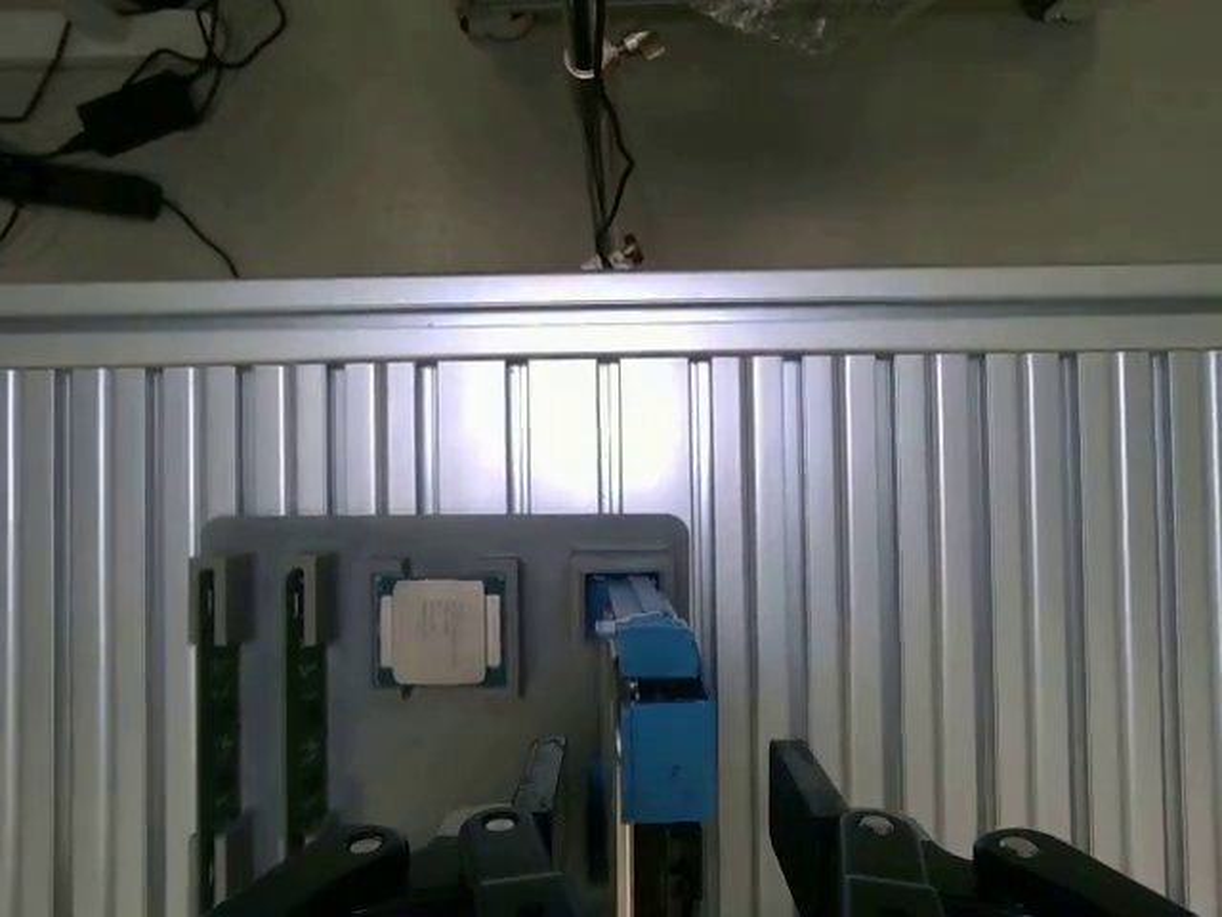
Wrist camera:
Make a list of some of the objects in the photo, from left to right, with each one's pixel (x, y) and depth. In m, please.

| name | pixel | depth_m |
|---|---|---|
| black power adapter | [147, 109] | 1.162 |
| green RAM module | [218, 660] | 0.295 |
| green RAM module | [308, 589] | 0.288 |
| gray plastic tray | [415, 759] | 0.310 |

